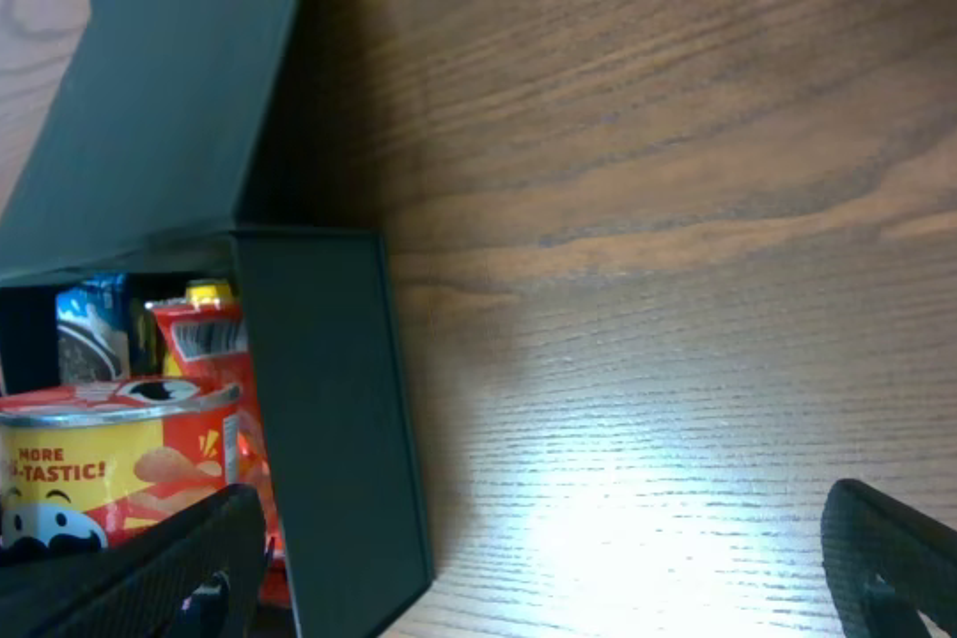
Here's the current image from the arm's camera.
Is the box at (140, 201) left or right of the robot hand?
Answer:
Should be left.
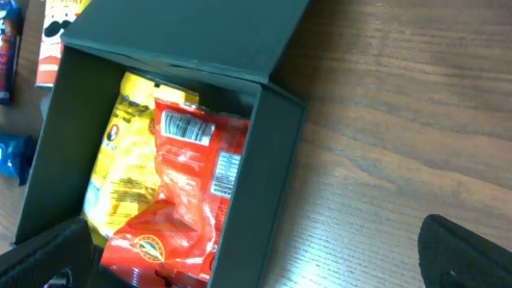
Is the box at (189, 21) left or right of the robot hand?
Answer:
Should be left.
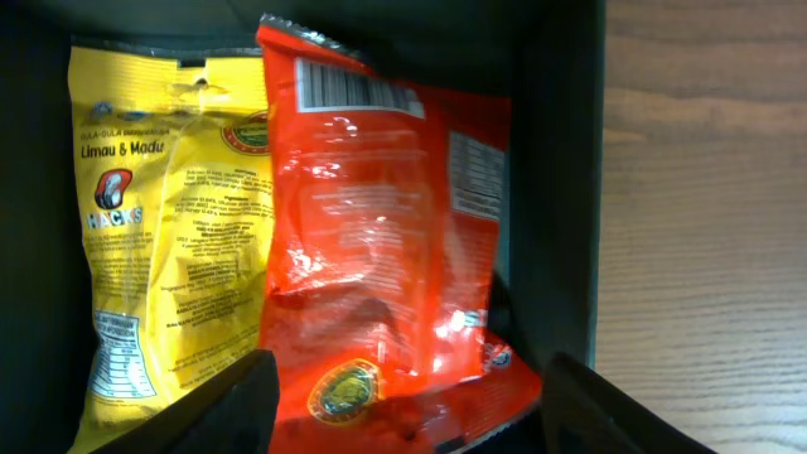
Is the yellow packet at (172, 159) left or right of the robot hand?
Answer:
Should be left.
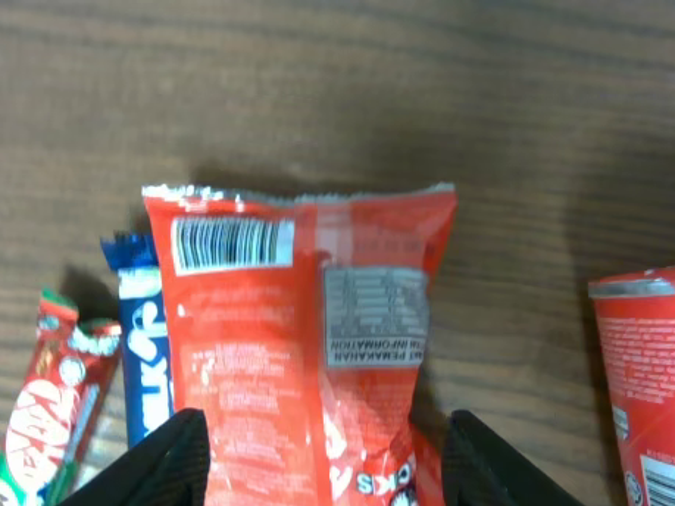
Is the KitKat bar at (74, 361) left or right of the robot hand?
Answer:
Should be left.
